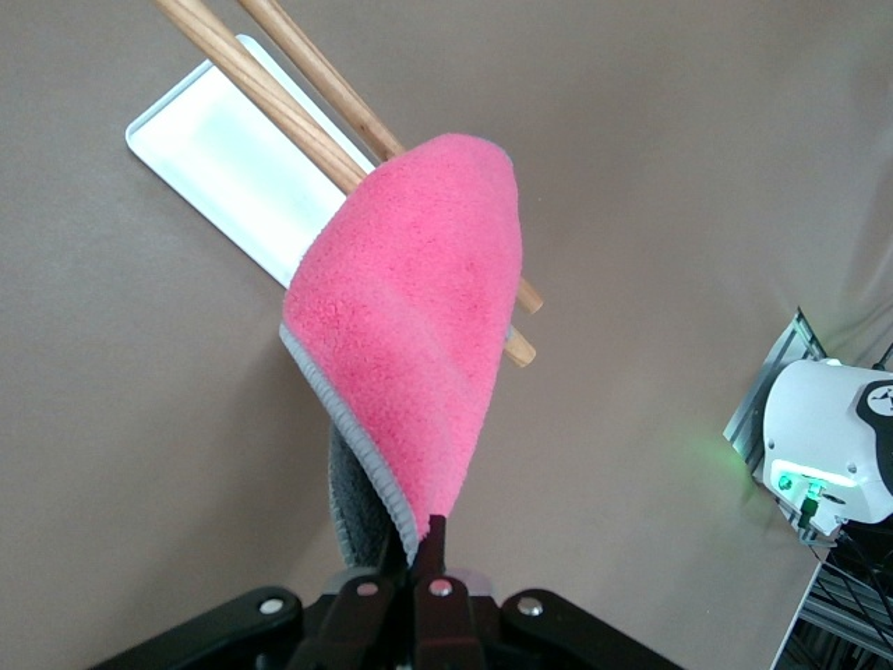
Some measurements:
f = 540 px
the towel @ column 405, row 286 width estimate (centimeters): 7.0
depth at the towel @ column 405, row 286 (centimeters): 16.8
